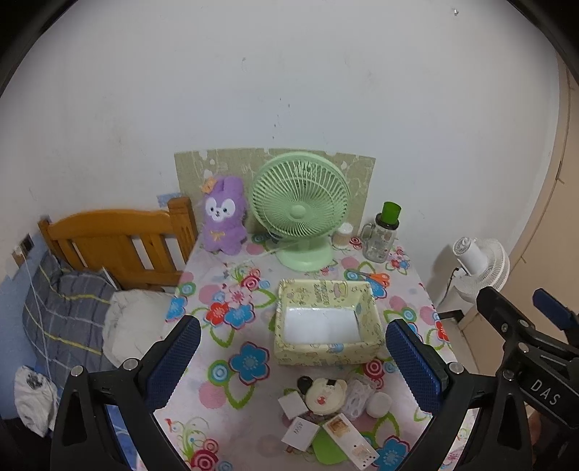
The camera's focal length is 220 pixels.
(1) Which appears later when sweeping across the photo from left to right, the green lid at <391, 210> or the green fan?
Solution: The green lid
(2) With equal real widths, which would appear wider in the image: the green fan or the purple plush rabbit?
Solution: The green fan
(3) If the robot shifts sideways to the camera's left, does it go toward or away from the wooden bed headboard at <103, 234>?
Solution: Toward
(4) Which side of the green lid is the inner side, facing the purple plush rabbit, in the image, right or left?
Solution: Left
